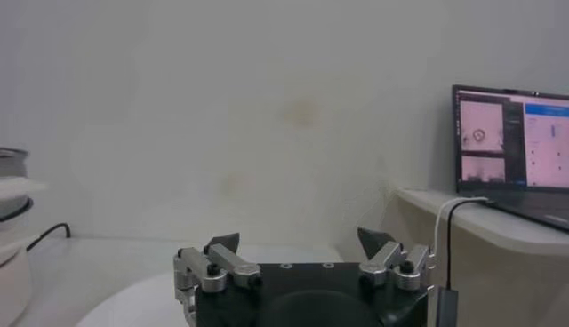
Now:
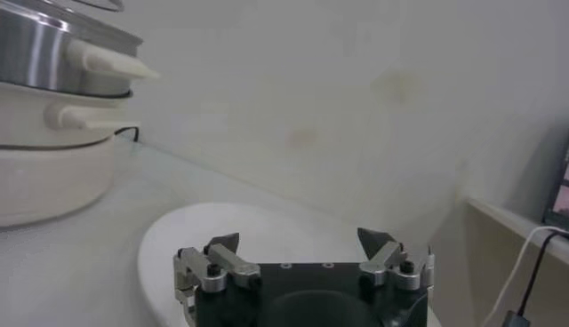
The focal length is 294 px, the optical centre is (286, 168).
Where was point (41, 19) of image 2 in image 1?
out of view
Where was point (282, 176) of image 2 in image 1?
[222, 224]
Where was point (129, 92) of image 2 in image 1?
[28, 203]
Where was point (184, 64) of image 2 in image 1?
[97, 149]
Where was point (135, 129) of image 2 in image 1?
[63, 225]
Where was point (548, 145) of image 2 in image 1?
[443, 123]
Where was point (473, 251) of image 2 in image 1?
[417, 234]
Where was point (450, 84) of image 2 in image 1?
[343, 97]
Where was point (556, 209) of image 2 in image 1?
[464, 178]
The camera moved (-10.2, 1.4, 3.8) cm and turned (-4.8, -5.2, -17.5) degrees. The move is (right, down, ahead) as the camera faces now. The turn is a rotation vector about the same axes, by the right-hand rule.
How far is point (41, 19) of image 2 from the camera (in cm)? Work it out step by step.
Match in image 1: out of view, so can't triangulate
Depth ≈ 24.6 cm
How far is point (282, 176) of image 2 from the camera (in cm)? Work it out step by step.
Match in image 1: (222, 224)
Lens distortion: small
Corrected for the turn = (222, 224) rotated by (4.8, 5.2, 17.5) degrees = (240, 181)
Parallax in x = 240 - 282 = -42 px
Pixels from centre = 240 - 286 = -46 px
Depth = (focal length · move right - pixels from centre · move ahead) / parallax = (294 · (-10.2) - (-46) · 3.8) / (-42) = (-2998.8 - (-174.8)) / (-42) = -2824 / (-42) = 67.2 cm
